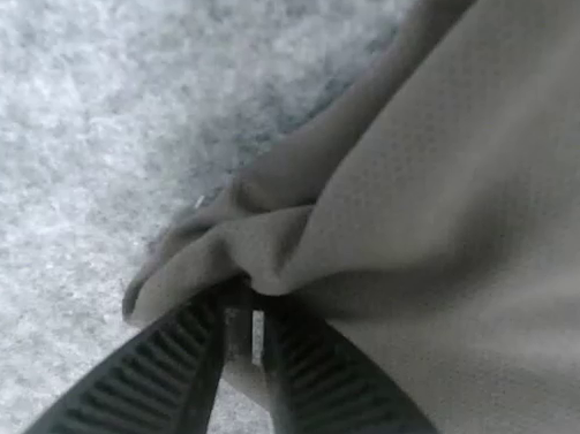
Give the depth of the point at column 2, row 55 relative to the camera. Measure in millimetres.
98
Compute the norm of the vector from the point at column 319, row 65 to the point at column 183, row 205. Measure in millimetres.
42
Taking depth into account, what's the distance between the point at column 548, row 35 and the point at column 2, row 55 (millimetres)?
97
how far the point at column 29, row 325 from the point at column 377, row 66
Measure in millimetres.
106
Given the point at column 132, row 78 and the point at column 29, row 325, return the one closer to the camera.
point at column 132, row 78
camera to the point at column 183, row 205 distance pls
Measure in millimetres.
113
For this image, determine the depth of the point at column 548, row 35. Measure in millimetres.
85
